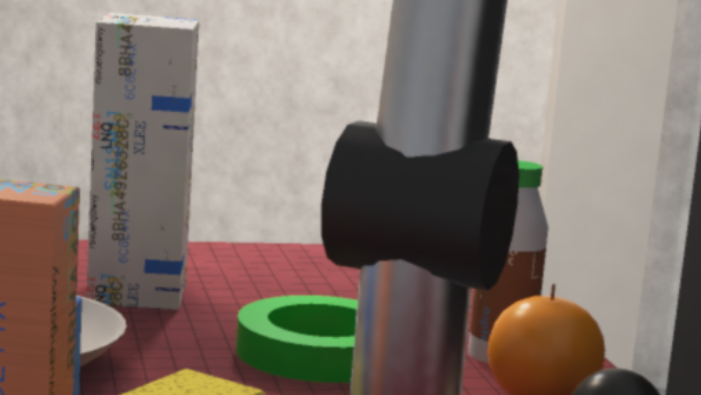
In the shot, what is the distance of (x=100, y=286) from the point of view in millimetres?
1052

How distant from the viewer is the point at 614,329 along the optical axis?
288.8 centimetres

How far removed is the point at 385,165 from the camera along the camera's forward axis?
0.69 metres

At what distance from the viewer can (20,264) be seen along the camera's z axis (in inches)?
23.78

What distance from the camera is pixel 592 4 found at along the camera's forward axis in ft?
8.94

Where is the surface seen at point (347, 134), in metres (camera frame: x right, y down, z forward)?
(-0.002, -0.031, 0.708)

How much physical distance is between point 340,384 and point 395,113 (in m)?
0.28

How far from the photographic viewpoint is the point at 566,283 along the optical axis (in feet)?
9.33

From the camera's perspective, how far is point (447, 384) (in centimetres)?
71.6

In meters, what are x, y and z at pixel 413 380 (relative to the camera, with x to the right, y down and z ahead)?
(0.031, 0.089, 0.707)

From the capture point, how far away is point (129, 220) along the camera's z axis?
104.3cm

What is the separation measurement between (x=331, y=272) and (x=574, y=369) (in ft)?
1.14
